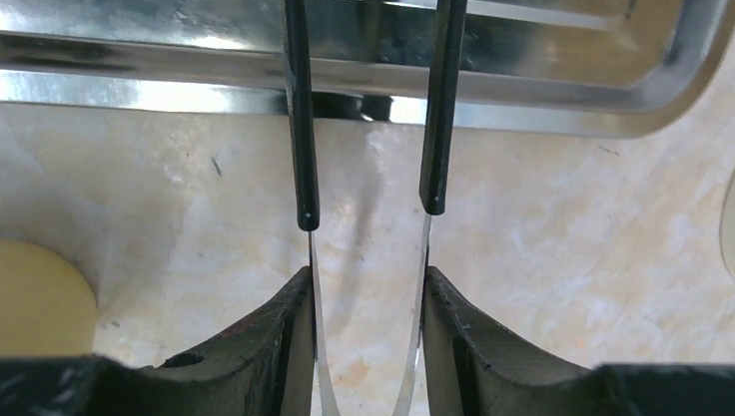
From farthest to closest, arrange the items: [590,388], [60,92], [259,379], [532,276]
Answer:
[532,276] → [60,92] → [259,379] → [590,388]

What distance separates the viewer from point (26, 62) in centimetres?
13.8

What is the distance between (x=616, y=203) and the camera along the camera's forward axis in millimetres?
207

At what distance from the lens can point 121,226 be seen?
0.17m

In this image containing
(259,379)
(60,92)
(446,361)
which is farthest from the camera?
(60,92)

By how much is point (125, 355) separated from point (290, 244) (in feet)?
0.30

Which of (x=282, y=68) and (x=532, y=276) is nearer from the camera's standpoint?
(x=282, y=68)

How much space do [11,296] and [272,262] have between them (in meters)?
0.09

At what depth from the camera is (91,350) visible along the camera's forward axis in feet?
0.56

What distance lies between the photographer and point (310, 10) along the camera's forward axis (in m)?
0.15

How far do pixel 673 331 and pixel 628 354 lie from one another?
0.102ft

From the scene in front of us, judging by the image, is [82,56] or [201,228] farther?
[201,228]

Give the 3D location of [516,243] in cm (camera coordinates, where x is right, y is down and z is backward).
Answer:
(7.2, 1.7, -20.6)

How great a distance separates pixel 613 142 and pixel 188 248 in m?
0.19

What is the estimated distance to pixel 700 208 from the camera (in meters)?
0.22

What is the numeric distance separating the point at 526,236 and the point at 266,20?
148 millimetres

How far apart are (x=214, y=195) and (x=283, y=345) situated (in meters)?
0.10

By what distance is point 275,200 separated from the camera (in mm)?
176

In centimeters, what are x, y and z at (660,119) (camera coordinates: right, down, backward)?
(12.5, -3.8, -17.8)

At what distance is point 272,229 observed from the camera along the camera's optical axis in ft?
0.59

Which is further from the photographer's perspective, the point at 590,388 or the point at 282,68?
the point at 282,68

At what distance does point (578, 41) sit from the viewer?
0.17 metres

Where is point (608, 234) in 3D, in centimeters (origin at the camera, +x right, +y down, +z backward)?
(12.3, 1.4, -21.4)
